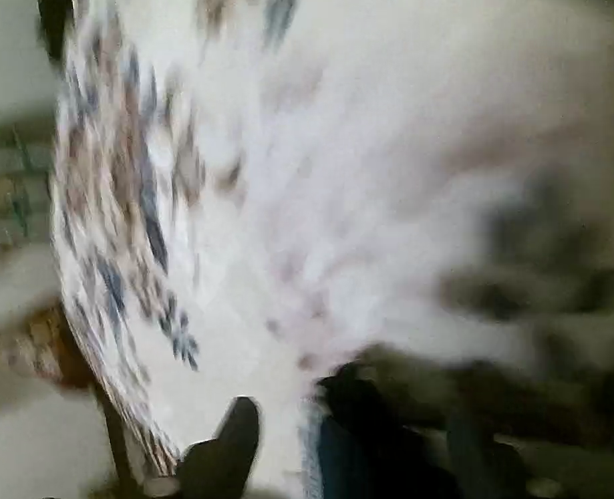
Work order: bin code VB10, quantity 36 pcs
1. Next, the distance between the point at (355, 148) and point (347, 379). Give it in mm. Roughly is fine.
101
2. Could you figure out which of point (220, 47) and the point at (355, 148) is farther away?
point (220, 47)
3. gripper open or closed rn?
Looks open
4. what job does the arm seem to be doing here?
Apparently handling fabric
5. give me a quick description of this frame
A blurry close-up of pale fabric with a blue and brown floral pattern, with dark gripper fingers at the bottom edge and some darker material at the lower right.
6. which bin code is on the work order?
The bin code is VB10.
